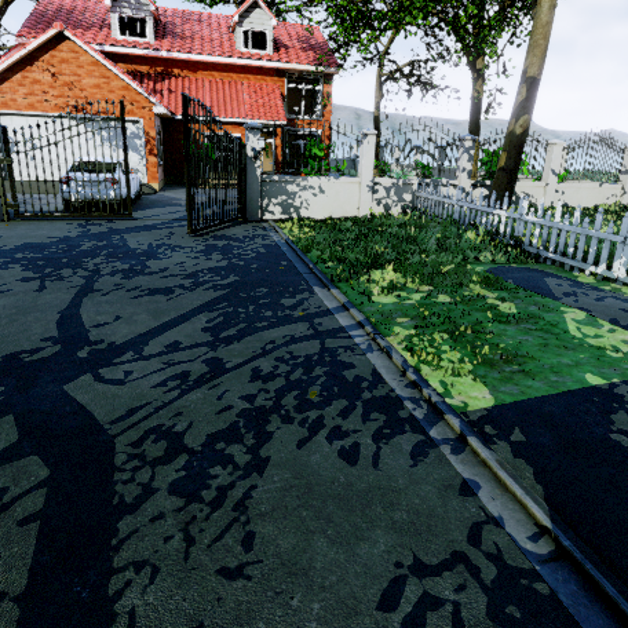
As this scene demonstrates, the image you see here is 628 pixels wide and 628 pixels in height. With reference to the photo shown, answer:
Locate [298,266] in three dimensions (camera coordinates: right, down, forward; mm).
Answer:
(-273, -878, 7776)

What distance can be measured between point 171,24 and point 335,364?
2609 cm

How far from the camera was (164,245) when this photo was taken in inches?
348

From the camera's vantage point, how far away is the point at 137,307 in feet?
18.3

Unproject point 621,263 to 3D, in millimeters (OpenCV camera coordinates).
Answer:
(4838, -811, 6693)

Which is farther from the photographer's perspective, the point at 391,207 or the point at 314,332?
the point at 391,207

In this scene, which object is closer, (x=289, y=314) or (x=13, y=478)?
(x=13, y=478)

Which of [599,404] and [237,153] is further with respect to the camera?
[237,153]

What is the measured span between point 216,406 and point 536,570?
2.34 metres

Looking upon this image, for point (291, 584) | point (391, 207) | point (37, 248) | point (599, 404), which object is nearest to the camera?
point (291, 584)

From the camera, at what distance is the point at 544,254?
324 inches

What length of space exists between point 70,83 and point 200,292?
49.7 ft

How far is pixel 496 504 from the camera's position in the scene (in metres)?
2.74

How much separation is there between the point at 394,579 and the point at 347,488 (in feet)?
2.03

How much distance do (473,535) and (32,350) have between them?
4.13m

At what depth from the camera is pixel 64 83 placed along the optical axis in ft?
53.0

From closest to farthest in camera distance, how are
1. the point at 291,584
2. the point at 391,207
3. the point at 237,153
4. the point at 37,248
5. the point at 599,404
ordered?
the point at 291,584 < the point at 599,404 < the point at 37,248 < the point at 237,153 < the point at 391,207

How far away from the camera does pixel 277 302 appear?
592 centimetres

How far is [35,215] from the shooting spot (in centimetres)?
1092

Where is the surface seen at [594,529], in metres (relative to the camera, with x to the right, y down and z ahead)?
(1.57, 1.19, 2.54)

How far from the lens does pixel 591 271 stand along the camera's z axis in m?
7.27

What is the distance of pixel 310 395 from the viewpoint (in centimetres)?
377

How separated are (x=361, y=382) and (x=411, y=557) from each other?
178cm
